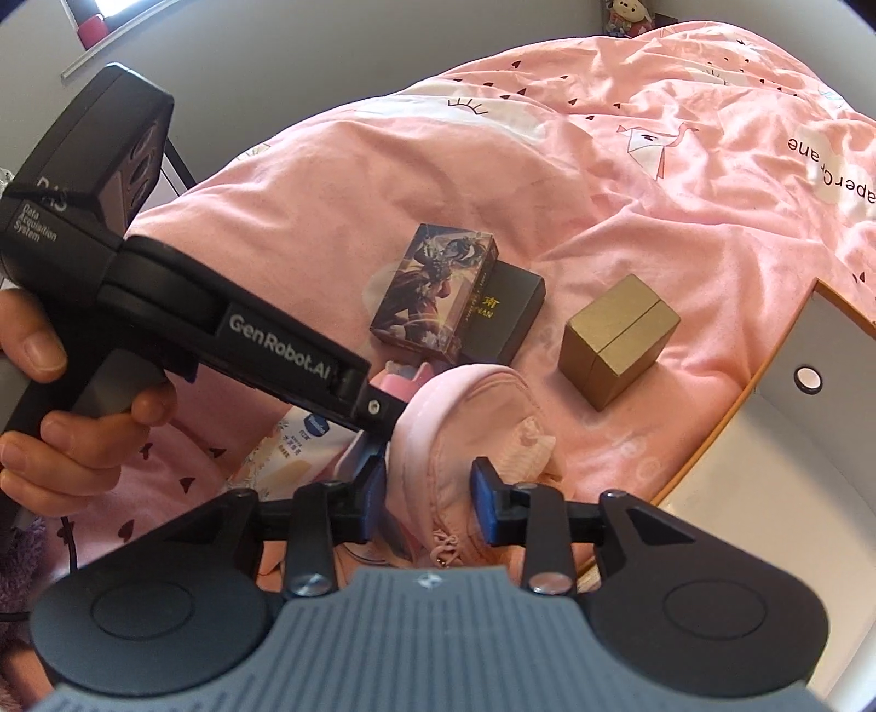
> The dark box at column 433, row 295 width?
60 mm
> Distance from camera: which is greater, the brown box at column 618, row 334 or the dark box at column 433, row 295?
the dark box
